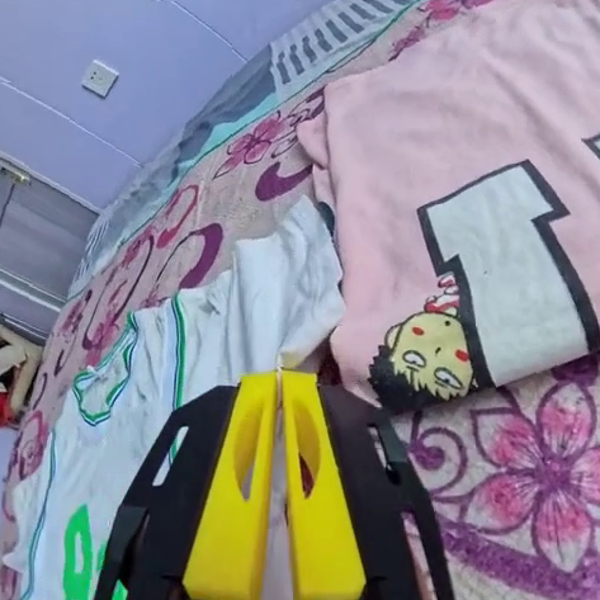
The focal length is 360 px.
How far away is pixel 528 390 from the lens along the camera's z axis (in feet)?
0.314

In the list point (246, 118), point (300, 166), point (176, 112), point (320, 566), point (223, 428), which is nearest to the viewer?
point (320, 566)

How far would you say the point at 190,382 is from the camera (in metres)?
0.203

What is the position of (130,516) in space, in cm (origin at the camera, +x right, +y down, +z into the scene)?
(-3.6, 4.5, 6.1)

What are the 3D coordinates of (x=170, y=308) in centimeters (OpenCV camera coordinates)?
(-9.8, 0.4, 26.1)

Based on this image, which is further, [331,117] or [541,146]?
[331,117]

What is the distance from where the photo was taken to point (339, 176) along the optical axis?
0.195m

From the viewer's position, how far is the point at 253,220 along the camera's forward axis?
0.901ft

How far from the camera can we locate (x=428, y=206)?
0.144m

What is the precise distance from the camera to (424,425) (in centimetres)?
11.2

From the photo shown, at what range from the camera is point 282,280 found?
0.630ft

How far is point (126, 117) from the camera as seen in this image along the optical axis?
841 mm

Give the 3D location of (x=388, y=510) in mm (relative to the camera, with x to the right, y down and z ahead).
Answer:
(20, 44, 66)

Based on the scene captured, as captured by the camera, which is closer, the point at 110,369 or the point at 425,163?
the point at 425,163

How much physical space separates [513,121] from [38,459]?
632mm

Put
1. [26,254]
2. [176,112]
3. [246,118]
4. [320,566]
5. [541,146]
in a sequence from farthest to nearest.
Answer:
[26,254] → [176,112] → [246,118] → [541,146] → [320,566]

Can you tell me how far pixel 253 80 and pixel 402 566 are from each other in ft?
2.322

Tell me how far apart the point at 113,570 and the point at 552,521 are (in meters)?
0.111

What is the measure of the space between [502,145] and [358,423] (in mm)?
129

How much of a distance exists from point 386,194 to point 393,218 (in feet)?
0.062

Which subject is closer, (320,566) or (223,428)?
(320,566)

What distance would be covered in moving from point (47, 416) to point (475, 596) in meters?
0.600

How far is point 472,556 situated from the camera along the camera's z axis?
0.079 metres
